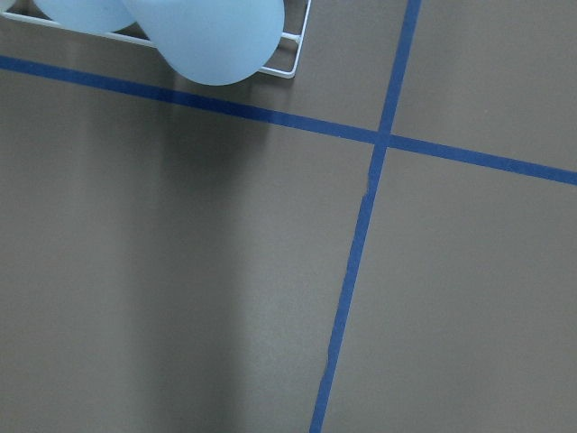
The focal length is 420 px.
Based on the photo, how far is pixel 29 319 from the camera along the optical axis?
346 mm

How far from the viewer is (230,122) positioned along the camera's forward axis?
322mm

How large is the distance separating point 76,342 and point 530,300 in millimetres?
377

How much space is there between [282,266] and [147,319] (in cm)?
12.1

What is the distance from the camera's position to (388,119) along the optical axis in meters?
0.32

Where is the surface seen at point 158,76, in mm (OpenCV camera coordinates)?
(-100, -106, 318)

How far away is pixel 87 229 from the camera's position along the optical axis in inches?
13.18

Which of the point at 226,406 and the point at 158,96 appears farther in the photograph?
the point at 226,406

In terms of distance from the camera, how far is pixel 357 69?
1.033 ft

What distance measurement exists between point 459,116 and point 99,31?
0.25m

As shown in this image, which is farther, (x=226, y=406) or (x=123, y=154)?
(x=226, y=406)

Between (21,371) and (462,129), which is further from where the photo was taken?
(21,371)

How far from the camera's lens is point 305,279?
339mm

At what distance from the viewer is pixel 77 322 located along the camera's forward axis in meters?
0.35

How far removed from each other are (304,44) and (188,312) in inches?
9.07

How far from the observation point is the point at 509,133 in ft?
1.05

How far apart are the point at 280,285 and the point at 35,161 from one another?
0.714 ft

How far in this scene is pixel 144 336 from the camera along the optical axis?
34.7 centimetres

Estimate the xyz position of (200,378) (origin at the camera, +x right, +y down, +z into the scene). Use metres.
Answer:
(-0.075, 0.138, 0.352)

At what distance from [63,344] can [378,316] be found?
26.4cm

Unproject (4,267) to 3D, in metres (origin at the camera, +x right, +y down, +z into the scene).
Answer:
(-0.233, 0.043, 0.340)
